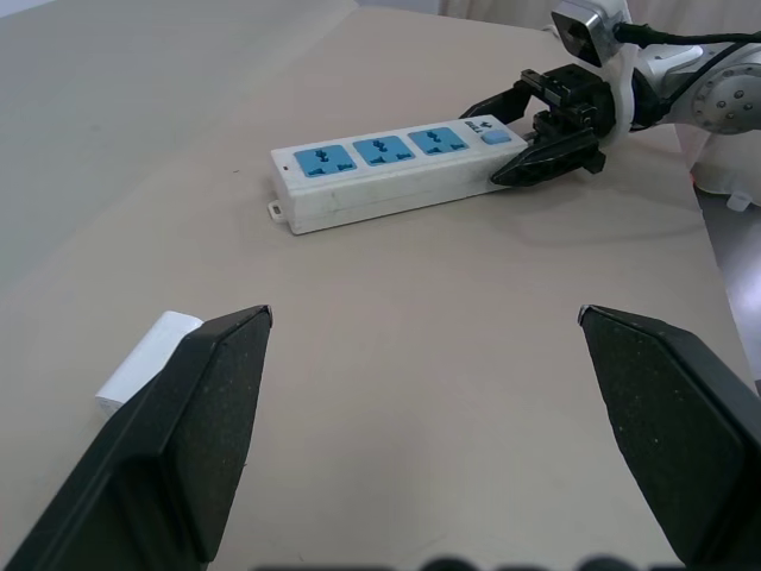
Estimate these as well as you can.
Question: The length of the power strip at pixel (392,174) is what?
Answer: 16.5 cm.

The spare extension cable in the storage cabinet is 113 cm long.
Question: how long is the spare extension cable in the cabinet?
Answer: 113 cm

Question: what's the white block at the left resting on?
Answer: It's resting on the beige tabletop.

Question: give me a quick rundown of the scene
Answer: A second robot arm with a black gripper is at one end of a white power strip with blue sockets on a beige tabletop. A small white block sits at the left, partly hidden by one of this camera's own dark gripper fingers.

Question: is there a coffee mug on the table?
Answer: No, there's no mug on the table.

